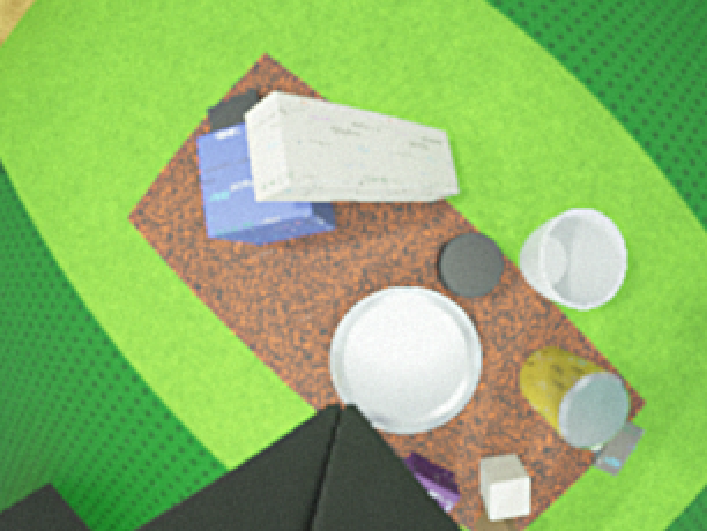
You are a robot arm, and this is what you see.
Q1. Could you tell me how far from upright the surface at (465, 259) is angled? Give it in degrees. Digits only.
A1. 90

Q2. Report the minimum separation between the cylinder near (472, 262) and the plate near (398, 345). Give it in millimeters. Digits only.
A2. 9

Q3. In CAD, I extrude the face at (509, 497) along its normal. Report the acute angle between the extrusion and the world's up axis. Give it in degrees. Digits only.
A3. 0

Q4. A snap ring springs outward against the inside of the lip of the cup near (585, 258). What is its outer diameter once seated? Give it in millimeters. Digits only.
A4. 77

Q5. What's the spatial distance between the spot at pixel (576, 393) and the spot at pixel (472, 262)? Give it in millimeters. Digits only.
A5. 147

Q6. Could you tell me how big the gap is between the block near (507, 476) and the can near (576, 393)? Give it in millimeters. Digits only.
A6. 61

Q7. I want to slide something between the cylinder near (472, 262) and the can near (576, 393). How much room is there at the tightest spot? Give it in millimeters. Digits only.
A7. 86

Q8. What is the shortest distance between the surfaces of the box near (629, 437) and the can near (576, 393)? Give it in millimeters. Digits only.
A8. 78

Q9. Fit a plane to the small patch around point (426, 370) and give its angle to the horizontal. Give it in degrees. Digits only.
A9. 0

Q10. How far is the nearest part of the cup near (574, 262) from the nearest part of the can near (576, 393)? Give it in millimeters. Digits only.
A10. 50

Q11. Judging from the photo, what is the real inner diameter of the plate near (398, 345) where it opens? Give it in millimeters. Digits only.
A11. 146

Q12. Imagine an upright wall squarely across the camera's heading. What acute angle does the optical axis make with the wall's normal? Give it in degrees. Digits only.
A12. 84

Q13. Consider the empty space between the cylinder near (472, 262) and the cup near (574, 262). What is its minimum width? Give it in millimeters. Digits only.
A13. 18

